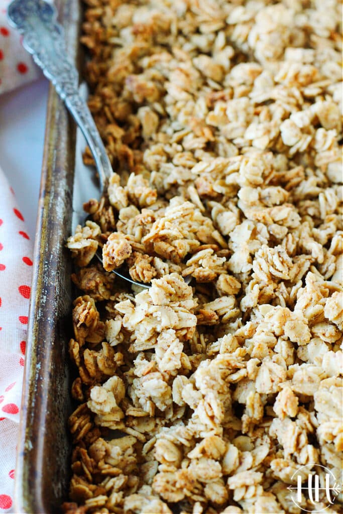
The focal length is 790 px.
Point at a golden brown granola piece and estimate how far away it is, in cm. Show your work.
Location: (84, 317)
Edge pixels: (81, 345), (86, 294)
Size in the image = √((86 − 81)² + (345 − 294)²) = 51 px
True size ≈ 2.5 cm
Distance from the camera = focal length × true size ÷ size in the image = 790 × 2.5 ÷ 51 = 38.7 cm
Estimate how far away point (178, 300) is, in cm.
38.8
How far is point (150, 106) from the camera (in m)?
0.491
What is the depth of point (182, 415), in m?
0.367
